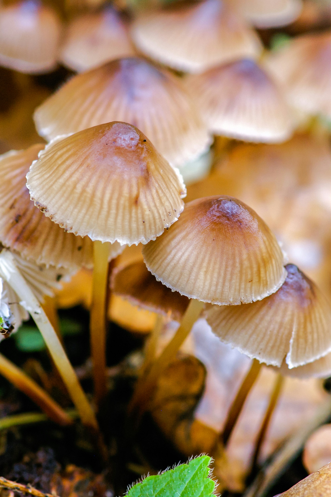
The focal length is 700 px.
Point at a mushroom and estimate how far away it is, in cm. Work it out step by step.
Location: (106, 201)
Endpoints: (102, 396), (106, 124)
Apparent size = √((106 - 102)² + (396 - 124)²) = 272 px
Actual size ≈ 4.4 cm
Distance from the camera = focal length × actual size / apparent size = 700 × 4.4 / 272 = 11.3 cm
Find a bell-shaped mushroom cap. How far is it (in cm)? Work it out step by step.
Location: (128, 105)
Endpoints: (52, 95), (204, 124)
Apparent size = √((204 - 52)² + (124 - 95)²) = 155 px
Actual size ≈ 3.3 cm
Distance from the camera = focal length × actual size / apparent size = 700 × 3.3 / 155 = 14.9 cm
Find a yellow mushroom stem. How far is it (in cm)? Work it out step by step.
Location: (98, 317)
Endpoints: (97, 405), (100, 241)
Apparent size = √((100 - 97)² + (405 - 241)²) = 164 px
Actual size ≈ 3.2 cm
Distance from the camera = focal length × actual size / apparent size = 700 × 3.2 / 164 = 13.7 cm
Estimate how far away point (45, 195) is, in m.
0.11
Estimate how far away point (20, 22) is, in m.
0.18
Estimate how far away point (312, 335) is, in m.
0.12
